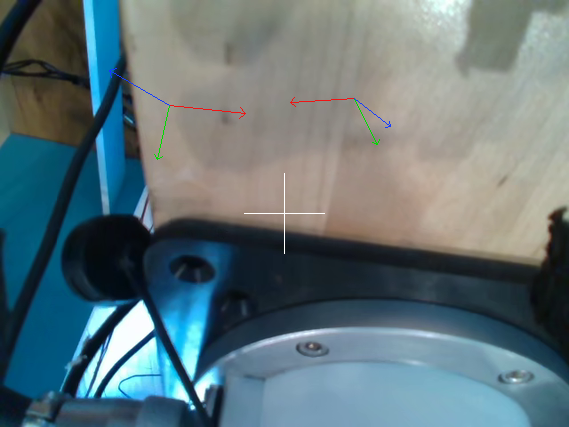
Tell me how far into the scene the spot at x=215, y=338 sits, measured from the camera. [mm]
About 152 millimetres from the camera.
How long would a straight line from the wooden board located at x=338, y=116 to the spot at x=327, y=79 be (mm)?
Close to 8 millimetres.
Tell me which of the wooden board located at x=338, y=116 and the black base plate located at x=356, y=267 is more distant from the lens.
The black base plate, by depth.
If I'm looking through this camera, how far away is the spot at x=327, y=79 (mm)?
It's about 96 millimetres away.
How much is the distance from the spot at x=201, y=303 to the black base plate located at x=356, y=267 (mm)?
Close to 45 millimetres.
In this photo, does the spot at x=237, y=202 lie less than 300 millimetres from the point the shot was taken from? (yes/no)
Yes.
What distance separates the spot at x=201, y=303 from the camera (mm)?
I'd say 145 millimetres.
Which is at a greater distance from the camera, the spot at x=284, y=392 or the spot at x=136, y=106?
The spot at x=284, y=392 is more distant.
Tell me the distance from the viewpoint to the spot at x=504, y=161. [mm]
I'd say 106 millimetres.
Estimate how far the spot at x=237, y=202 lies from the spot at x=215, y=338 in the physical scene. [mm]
It's about 49 millimetres.
